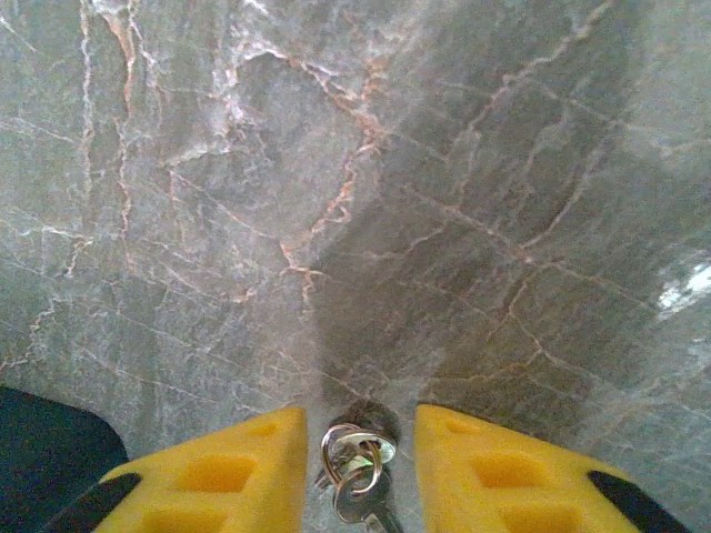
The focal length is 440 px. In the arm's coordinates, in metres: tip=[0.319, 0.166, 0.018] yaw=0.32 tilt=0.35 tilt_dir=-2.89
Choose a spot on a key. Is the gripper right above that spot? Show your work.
Key: pixel (362, 478)
Where the gripper would land: (363, 422)
Error right in the picture ≈ 0.001 m
Error up in the picture ≈ -0.014 m
Picture right, in the arm's axes = (cos(yaw), sin(yaw)) = (cos(0.32), sin(0.32)) = (0.949, 0.315)
Picture up, in the arm's axes = (-sin(yaw), cos(yaw)) = (-0.315, 0.949)
Move = error right × picture right + error up × picture up = 0.001 × (0.949, 0.315) + (-0.014) × (-0.315, 0.949) = (0.005, -0.013) m
Target = tip + move = (0.319, 0.166) + (0.005, -0.013) = (0.324, 0.153) m
Length of the move = √(0.005² + (-0.013)²) = 0.014 m
Lined up (within 0.02 m)? 0.014 < 0.02, so yes
